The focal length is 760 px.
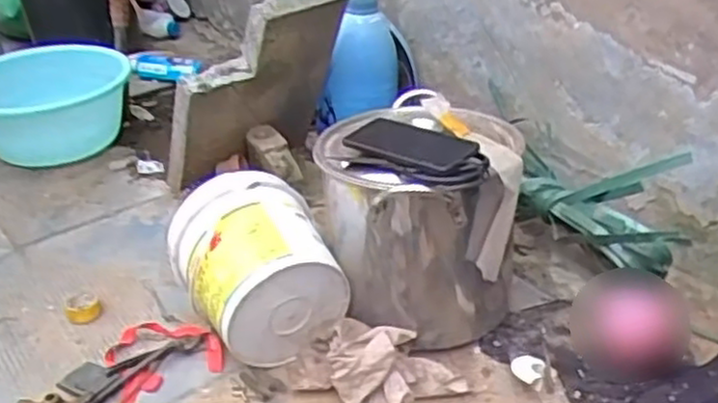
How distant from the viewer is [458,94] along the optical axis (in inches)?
53.28

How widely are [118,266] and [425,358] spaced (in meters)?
0.492

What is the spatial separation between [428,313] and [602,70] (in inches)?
17.29

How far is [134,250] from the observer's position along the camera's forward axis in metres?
1.181

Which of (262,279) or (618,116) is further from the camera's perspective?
(618,116)

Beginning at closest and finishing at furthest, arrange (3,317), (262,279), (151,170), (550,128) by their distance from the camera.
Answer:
(262,279) < (3,317) < (550,128) < (151,170)

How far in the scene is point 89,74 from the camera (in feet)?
4.466

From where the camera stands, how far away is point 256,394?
0.936 meters

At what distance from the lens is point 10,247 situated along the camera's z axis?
1.183m

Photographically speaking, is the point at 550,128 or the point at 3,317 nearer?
the point at 3,317

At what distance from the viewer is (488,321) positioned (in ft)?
3.428

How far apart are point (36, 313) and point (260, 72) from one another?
1.545 feet

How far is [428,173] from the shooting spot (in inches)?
33.51

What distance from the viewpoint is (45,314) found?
41.46 inches

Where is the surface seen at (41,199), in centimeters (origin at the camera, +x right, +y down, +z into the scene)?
(-53.8, -0.4, 128.3)

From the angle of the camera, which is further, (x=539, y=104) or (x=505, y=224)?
(x=539, y=104)

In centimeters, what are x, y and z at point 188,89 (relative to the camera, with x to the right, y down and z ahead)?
(-25.5, -16.8, 113.5)

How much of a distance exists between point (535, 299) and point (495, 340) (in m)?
0.114

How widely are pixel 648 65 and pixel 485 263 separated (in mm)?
375

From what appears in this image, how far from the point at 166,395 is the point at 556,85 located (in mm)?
739

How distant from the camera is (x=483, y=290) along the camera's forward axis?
3.510 feet

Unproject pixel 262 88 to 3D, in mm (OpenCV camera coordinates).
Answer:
(-152, -178, 1189)

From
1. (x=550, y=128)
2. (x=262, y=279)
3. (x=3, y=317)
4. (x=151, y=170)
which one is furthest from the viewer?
(x=151, y=170)
